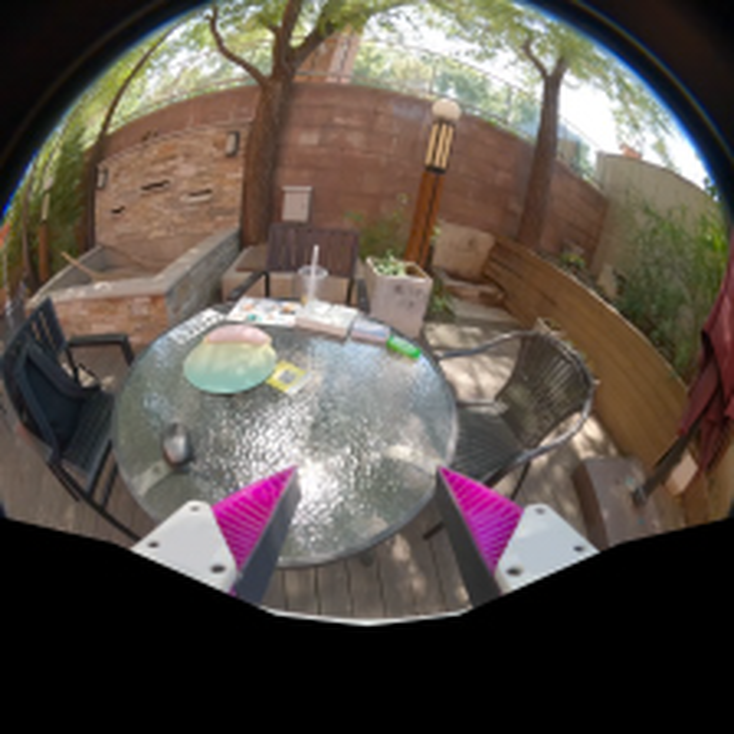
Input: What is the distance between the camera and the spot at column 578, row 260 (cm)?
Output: 265 cm
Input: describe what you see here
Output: it's a sunny outdoor patio with trees, a high wall and some plants around the edges. a round glass table in the middle has assorted small items on it, with chairs set around it. two gripper fingers with pink pads reach in from the bottom.
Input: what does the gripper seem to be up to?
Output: it's held open and empty over the tabletop, perhaps about to pick up one of the things there.
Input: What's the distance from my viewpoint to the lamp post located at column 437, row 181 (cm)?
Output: 200 cm
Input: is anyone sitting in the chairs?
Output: no, all the chairs in view are empty.
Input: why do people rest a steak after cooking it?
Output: so the juices stay in the meat
